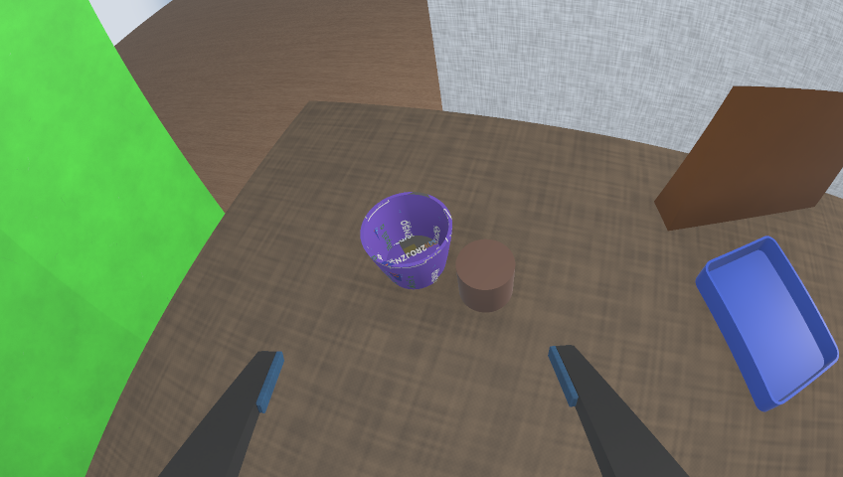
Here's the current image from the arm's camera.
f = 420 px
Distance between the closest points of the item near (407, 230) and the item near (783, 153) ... 13.8 centimetres
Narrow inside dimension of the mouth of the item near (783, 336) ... 6.5 centimetres
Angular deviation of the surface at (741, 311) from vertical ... 90°
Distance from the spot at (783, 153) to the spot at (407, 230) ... 24.0 centimetres
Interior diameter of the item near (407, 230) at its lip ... 4.6 centimetres
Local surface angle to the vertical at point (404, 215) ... 11°
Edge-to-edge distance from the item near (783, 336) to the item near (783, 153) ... 2.5 centimetres
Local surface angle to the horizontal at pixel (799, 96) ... 90°
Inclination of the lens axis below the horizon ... 54°
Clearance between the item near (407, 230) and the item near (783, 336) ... 14.8 centimetres
